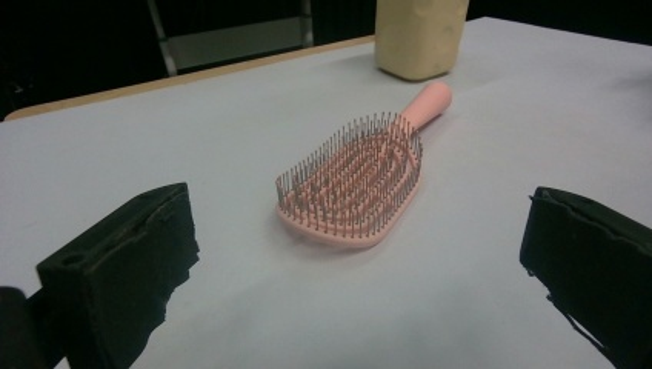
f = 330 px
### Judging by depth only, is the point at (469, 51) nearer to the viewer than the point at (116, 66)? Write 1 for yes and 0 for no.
1

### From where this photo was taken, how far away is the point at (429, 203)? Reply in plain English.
Roughly 22.7 centimetres.

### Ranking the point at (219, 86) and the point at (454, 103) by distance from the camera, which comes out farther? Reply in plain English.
It's the point at (219, 86).

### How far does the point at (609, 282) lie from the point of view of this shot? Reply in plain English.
I'd say 6.8 centimetres.

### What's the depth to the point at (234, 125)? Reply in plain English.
About 32.4 centimetres.

